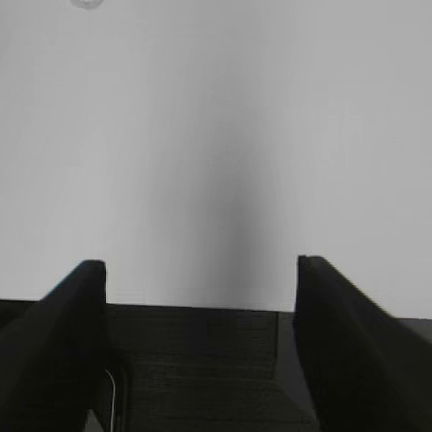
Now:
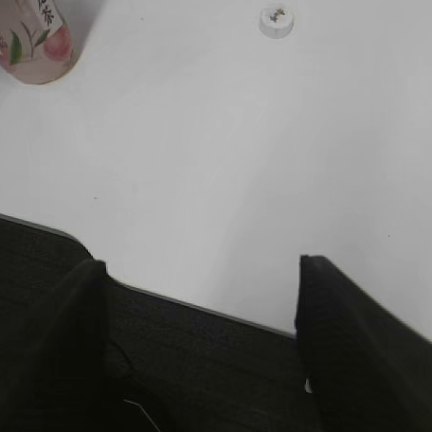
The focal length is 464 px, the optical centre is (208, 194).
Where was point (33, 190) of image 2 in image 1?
out of view
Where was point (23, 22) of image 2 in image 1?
out of view
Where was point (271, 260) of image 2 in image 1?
[125, 241]
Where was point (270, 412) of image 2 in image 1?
hidden
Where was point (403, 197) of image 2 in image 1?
[233, 159]
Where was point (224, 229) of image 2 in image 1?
[76, 222]
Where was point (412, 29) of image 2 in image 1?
out of view
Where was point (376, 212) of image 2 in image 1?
[211, 178]
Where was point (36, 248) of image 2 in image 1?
out of view
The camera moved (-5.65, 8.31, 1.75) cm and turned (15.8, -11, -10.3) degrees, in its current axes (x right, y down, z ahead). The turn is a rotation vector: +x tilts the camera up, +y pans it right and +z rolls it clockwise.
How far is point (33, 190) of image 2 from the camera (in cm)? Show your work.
Match in image 1: out of view, so can't triangulate
Depth by eye ≈ 36.2 cm
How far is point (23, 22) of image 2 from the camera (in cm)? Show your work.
Match in image 1: out of view, so can't triangulate
Depth by eye ≈ 33.4 cm
